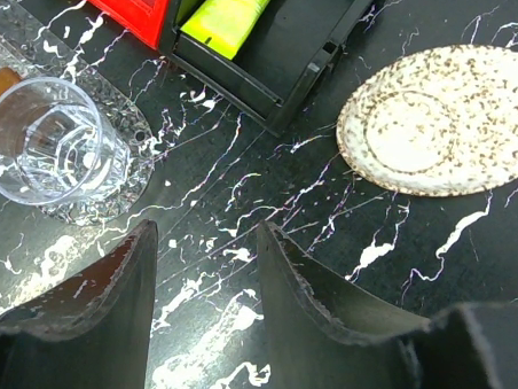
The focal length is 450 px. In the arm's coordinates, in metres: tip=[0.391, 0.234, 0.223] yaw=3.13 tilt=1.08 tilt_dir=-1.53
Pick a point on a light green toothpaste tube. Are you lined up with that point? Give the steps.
Light green toothpaste tube: at (224, 22)
Where the gripper would land if it went straight down: (242, 255)
Offset right in the picture ≈ -0.007 m
Offset up in the picture ≈ 0.170 m
Picture right, in the arm's axes = (cos(yaw), sin(yaw)) = (cos(3.13), sin(3.13)) = (-1.000, 0.012)
Picture up, in the arm's axes = (-sin(yaw), cos(yaw)) = (-0.012, -1.000)
Move = offset right · picture right + offset up · picture up = -0.007 · (-1.000, 0.012) + 0.170 · (-0.012, -1.000) = (0.005, -0.170) m
Target = tip + move = (0.391, 0.234) + (0.005, -0.170) = (0.396, 0.064) m
Length of the move = √(0.005² + (-0.170)²) = 0.170 m
Lined up (within 0.02 m)? 0.170 ≥ 0.02, so no
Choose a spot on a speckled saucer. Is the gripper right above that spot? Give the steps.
Speckled saucer: at (457, 119)
Where the gripper would land if it went straight down: (242, 255)
Offset right in the picture ≈ 0.169 m
Offset up in the picture ≈ 0.100 m
Picture right, in the arm's axes = (cos(yaw), sin(yaw)) = (cos(3.13), sin(3.13)) = (-1.000, 0.012)
Picture up, in the arm's axes = (-sin(yaw), cos(yaw)) = (-0.012, -1.000)
Move = offset right · picture right + offset up · picture up = 0.169 · (-1.000, 0.012) + 0.100 · (-0.012, -1.000) = (-0.170, -0.098) m
Target = tip + move = (0.391, 0.234) + (-0.170, -0.098) = (0.221, 0.136) m
Length of the move = √((-0.170)² + (-0.098)²) = 0.196 m
Lined up (within 0.02 m)? 0.196 ≥ 0.02, so no
